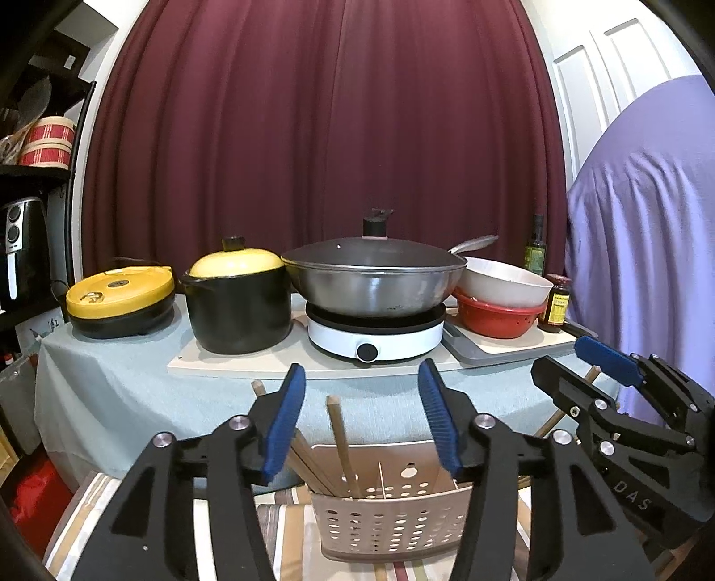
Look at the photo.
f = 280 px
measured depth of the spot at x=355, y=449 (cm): 22.2
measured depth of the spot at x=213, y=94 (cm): 61.9
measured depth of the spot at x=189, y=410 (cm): 33.0
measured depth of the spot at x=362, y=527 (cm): 17.8
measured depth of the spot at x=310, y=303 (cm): 44.4
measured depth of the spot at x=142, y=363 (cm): 36.3
